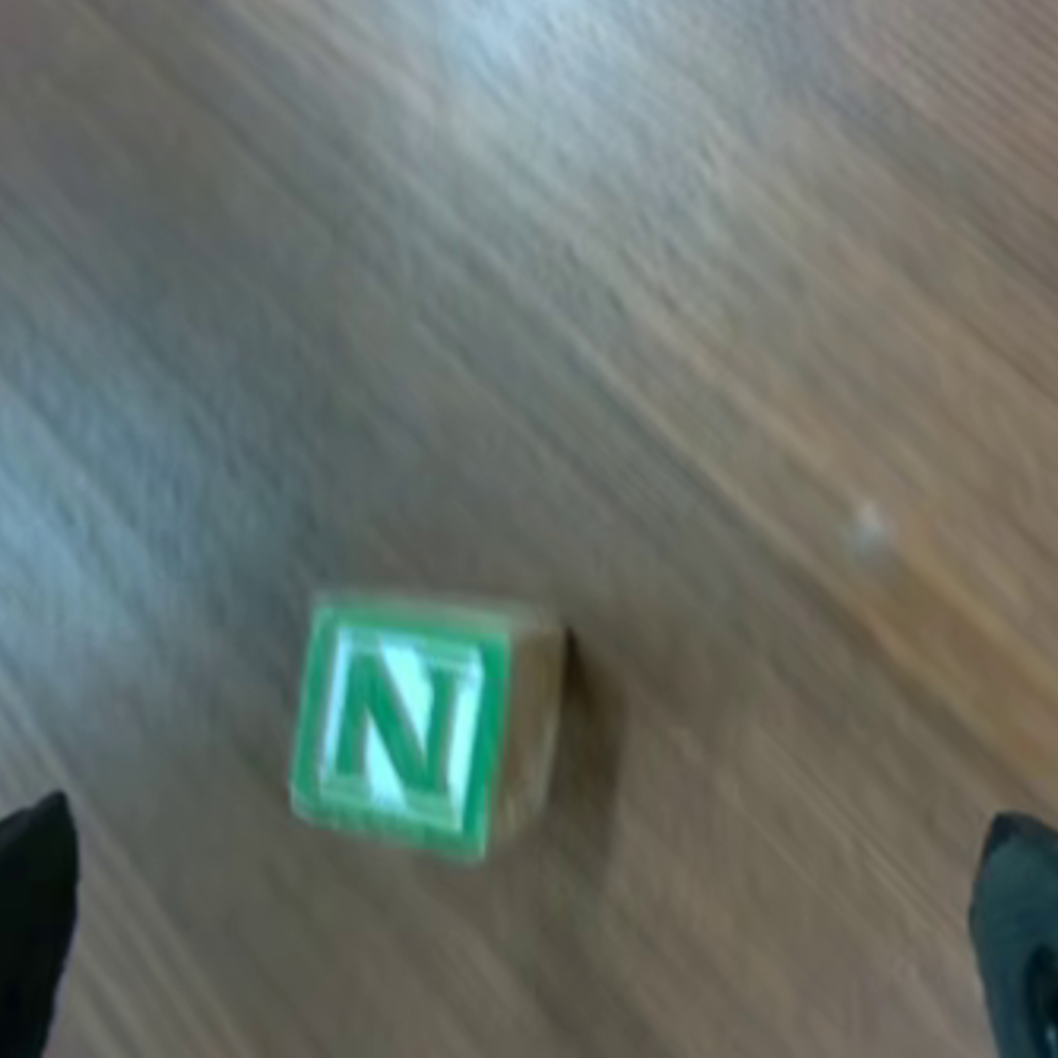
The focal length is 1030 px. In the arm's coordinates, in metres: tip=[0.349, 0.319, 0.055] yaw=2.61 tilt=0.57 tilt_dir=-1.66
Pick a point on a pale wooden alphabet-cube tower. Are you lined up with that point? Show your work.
Pale wooden alphabet-cube tower: pixel (432, 673)
Going straight down, the gripper lands at: (639, 744)
Offset right in the image ≈ -0.021 m
Offset up in the image ≈ 0.013 m
Image right, in the arm's axes = (cos(yaw), sin(yaw)) = (cos(2.61), sin(2.61)) = (-0.862, 0.507)
Image up, in the arm's axes = (-sin(yaw), cos(yaw)) = (-0.507, -0.862)
Move = offset right * image right + offset up * image up = -0.021 * (-0.862, 0.507) + 0.013 * (-0.507, -0.862) = (0.012, -0.022) m
Target = tip + move = (0.349, 0.319) + (0.012, -0.022) = (0.361, 0.297) m
Length of the move = sqrt(0.012^2 + (-0.022)^2) = 0.025 m
Lined up (within 0.02 m)? 0.025 >= 0.02, so no
